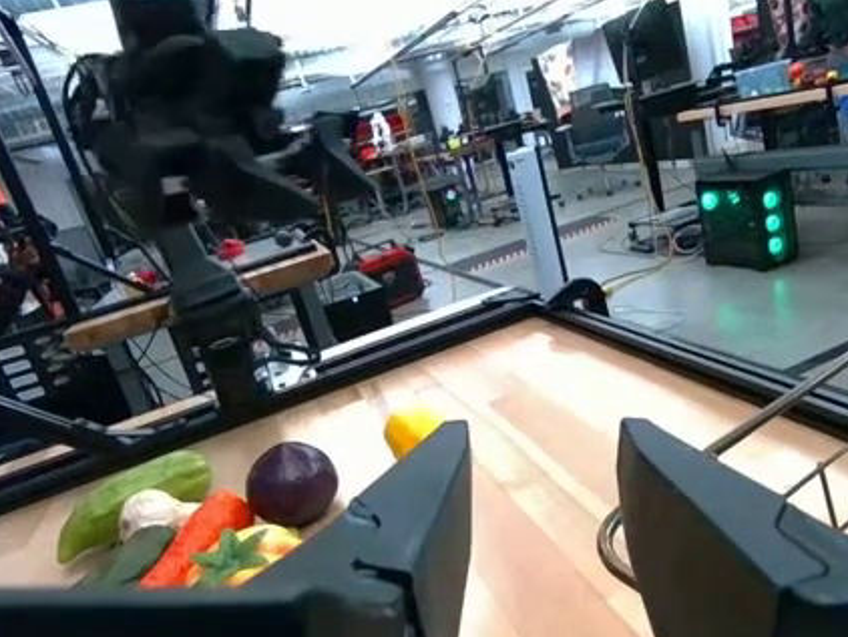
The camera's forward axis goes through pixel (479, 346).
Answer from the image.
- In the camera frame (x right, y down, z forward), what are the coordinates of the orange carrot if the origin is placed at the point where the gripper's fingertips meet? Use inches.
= (-7.7, 4.2, 14.4)
